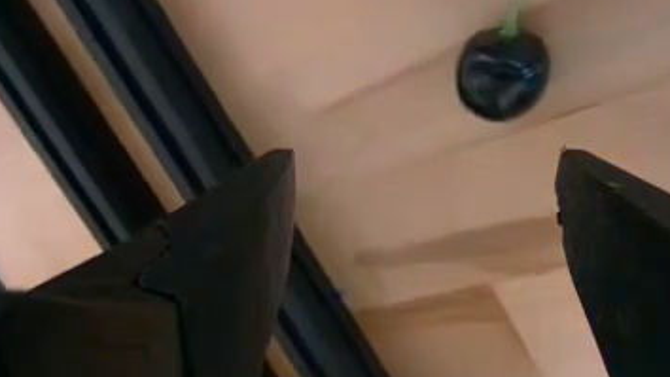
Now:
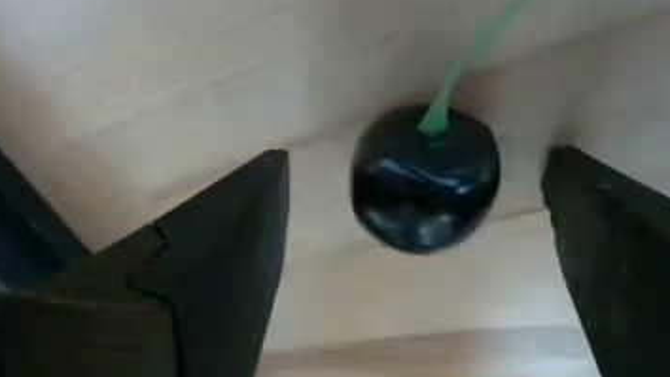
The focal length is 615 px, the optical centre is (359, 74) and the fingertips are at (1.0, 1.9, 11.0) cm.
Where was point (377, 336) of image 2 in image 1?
[466, 227]
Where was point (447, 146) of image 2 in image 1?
[516, 45]
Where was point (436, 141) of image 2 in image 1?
[509, 41]
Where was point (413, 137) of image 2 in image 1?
[496, 38]
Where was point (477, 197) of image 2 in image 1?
[536, 84]
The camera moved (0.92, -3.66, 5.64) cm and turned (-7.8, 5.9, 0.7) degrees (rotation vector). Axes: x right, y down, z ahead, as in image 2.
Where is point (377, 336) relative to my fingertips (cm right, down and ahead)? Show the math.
Same point in image 1: (466, 227)
Lens distortion: small
Without the rotation = (466, 227) rotated by (7.8, -5.9, -0.7) degrees = (401, 138)
Parallax in y = 138 − 336 = -198 px
Pixels from centre = 138 − 74 = 64 px
Depth = (focal length × move down − pixels from centre × move ahead) ÷ parallax = (615 × (-3.66) − 64 × 5.64) ÷ (-198) = (-2250.9 − 360.96) ÷ (-198) = -2611.86 ÷ (-198) = 13.2 cm
Right of the camera = (x − centre x) × depth ÷ focal length = (377 − 359) × 13.2 ÷ 615 = 0.4 cm
Down from the camera = (y − centre y) × depth ÷ focal length = (336 − 74) × 13.2 ÷ 615 = 5.6 cm
Offset = (right, down, depth) − fingertips = (0.4, 5.6, 13.2) − (1.0, 1.9, 11.0) = (-0.6, 3.7, 2.2) cm
Is that point where the fingertips would close? no
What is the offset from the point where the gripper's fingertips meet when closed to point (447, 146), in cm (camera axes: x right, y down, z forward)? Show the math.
Same point in image 1: (516, 45)
Lens distortion: small
Without the rotation = (516, 45) rotated by (7.8, -5.9, -0.7) degrees = (451, -40)
Parallax in y = -40 − 146 = -186 px
Pixels from centre = -40 − 74 = -114 px
Depth = (focal length × move down − pixels from centre × move ahead) ÷ parallax = (615 × (-3.66) − (-114) × 5.64) ÷ (-186) = (-2250.9 − (-642.96)) ÷ (-186) = -1607.94 ÷ (-186) = 8.6 cm
Right of the camera = (x − centre x) × depth ÷ focal length = (447 − 359) × 8.6 ÷ 615 = 1.2 cm
Down from the camera = (y − centre y) × depth ÷ focal length = (146 − 74) × 8.6 ÷ 615 = 1.0 cm
Offset = (right, down, depth) − fingertips = (1.2, 1.0, 8.6) − (1.0, 1.9, 11.0) = (0.2, -0.9, -2.4) cm
Is that point where the fingertips would close? maybe
